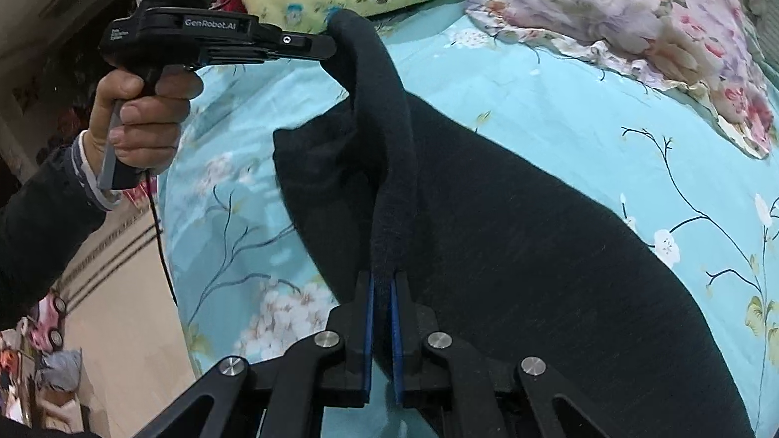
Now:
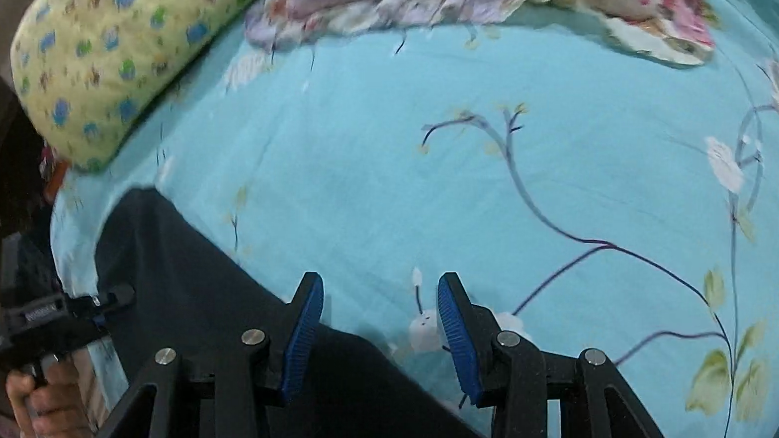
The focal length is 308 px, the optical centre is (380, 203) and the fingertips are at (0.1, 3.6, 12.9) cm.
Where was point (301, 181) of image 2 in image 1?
[542, 126]
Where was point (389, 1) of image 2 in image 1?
[597, 46]
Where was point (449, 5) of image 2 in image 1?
[636, 67]
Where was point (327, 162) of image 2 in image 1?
[565, 122]
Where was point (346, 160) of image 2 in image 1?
[578, 126]
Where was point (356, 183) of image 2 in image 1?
[586, 140]
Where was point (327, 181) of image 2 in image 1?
[565, 133]
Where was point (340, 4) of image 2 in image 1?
[554, 31]
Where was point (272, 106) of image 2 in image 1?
[505, 73]
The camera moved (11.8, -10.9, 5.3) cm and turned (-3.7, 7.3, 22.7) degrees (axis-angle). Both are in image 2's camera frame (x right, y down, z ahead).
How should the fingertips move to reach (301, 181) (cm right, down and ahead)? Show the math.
Same point in image 1: (542, 126)
Lens distortion: too large to triangulate
Estimated depth ~ 18.4 cm
Right of the camera ~ -4.9 cm
Down from the camera ~ -1.3 cm
Offset = (right, down, depth) - fingertips = (-4.9, -1.3, 18.4) - (0.1, 3.6, 12.9) = (-5.0, -4.9, 5.5) cm
Is that point where the fingertips would close? no
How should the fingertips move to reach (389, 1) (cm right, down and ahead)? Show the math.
Same point in image 1: (597, 46)
Lens distortion: too large to triangulate
Estimated depth ~ 21.2 cm
Right of the camera ~ 0.7 cm
Down from the camera ~ -16.5 cm
Offset = (right, down, depth) - fingertips = (0.7, -16.5, 21.2) - (0.1, 3.6, 12.9) = (0.6, -20.1, 8.3) cm
Is that point where the fingertips would close? no
